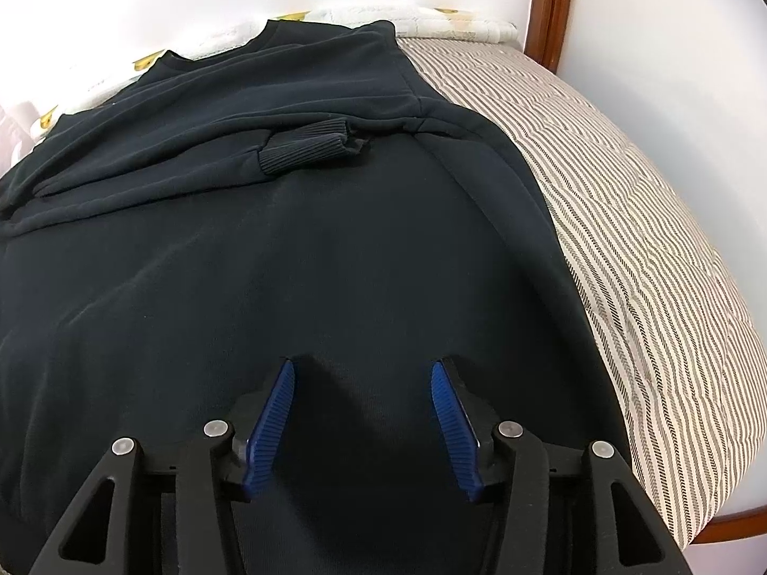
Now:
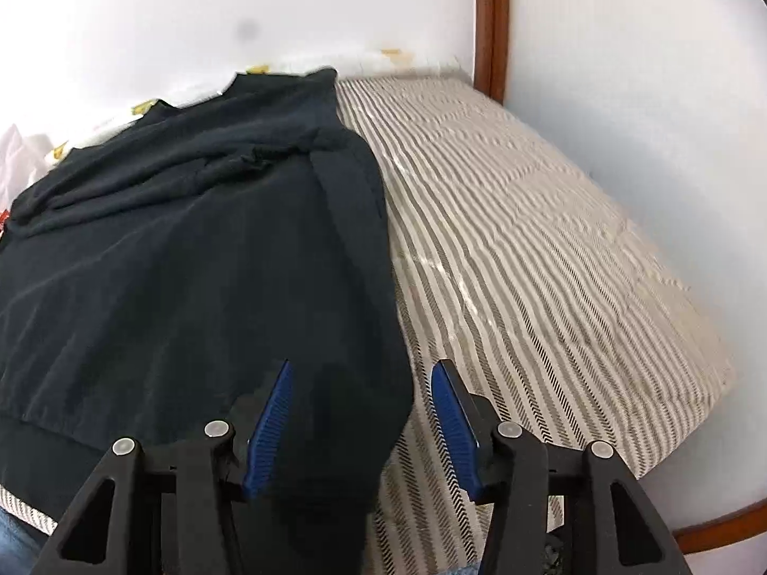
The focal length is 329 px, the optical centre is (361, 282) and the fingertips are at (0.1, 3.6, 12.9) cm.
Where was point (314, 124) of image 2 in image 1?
[413, 94]
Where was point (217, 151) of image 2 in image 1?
[280, 121]
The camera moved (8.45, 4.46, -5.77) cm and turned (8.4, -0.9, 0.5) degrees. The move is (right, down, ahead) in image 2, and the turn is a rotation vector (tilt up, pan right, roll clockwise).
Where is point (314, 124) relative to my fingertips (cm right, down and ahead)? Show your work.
Same point in image 1: (413, 94)
Lens distortion: too large to triangulate
Estimated depth ≈ 27.7 cm
Right of the camera ≈ -4.3 cm
Down from the camera ≈ -14.7 cm
From the fingertips = (right, down, depth) - fingertips = (-4.3, -14.7, 27.7) - (0.1, 3.6, 12.9) = (-4.4, -18.3, 14.8) cm
If I closed now, would that point be between the fingertips? no
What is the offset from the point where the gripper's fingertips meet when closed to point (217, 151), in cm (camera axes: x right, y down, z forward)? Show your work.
Same point in image 1: (280, 121)
Lens distortion: too large to triangulate
Estimated depth ≈ 26.5 cm
Right of the camera ≈ -13.3 cm
Down from the camera ≈ -12.2 cm
From the fingertips = (right, down, depth) - fingertips = (-13.3, -12.2, 26.5) - (0.1, 3.6, 12.9) = (-13.4, -15.8, 13.6) cm
If I closed now, would that point be between the fingertips? no
